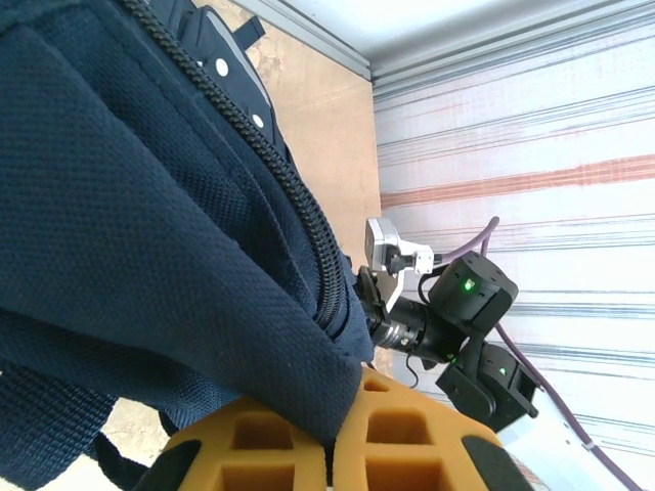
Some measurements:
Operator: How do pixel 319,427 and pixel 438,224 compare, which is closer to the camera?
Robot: pixel 319,427
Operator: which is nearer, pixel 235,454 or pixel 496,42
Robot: pixel 235,454
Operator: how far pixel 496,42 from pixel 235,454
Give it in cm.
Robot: 82.2 centimeters
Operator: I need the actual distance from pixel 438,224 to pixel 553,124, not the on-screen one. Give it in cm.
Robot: 26.1 centimeters
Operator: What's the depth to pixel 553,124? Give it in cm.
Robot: 67.1 centimeters
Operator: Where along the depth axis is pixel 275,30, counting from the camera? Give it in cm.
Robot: 55.2 centimeters
